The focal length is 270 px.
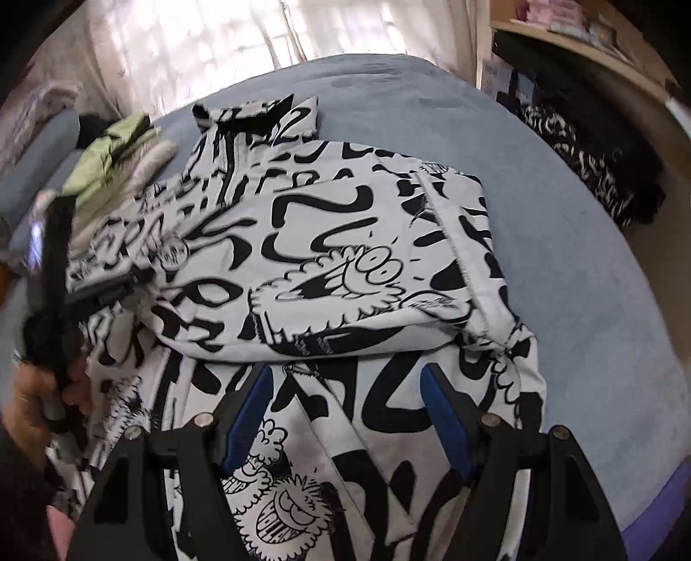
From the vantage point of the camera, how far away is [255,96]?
0.609 meters

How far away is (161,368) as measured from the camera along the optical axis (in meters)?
0.182

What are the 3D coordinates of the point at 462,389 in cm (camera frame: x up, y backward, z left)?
(-5.9, -14.7, -7.4)

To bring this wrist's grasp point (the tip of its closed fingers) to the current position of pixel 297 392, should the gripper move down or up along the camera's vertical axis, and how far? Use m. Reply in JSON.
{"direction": "down", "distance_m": 0.025}

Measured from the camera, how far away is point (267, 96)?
0.589 m

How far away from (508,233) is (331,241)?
17.7cm

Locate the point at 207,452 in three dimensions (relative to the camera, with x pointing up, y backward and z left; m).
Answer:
(-0.046, -0.060, 0.040)

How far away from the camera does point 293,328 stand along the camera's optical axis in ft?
0.602

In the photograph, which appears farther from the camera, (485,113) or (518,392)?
(485,113)

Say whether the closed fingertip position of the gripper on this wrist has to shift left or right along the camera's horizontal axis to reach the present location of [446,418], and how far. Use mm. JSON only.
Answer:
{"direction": "right", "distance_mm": 37}

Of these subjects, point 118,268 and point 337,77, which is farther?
point 337,77

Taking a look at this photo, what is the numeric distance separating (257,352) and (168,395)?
8.8 centimetres

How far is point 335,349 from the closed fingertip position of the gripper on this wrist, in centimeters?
4.1

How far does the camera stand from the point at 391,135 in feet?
1.144

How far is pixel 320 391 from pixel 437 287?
106 mm

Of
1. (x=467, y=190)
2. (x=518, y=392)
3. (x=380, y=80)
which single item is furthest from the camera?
(x=380, y=80)

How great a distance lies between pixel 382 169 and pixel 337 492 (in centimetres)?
32.3

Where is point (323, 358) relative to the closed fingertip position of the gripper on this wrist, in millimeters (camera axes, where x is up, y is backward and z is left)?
(-6, -44, 15)

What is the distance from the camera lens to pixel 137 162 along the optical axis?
1.248ft

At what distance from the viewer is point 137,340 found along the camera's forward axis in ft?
0.672

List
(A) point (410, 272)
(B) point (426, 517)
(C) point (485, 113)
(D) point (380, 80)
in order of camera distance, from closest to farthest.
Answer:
(B) point (426, 517) < (A) point (410, 272) < (C) point (485, 113) < (D) point (380, 80)

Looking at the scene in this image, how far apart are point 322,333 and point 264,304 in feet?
0.197

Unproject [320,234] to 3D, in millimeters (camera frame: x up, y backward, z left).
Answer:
(57, -243, 22)

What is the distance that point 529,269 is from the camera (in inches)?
7.92

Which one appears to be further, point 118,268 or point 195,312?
point 118,268

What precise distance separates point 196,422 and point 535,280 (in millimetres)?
260

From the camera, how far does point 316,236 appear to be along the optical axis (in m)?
0.243
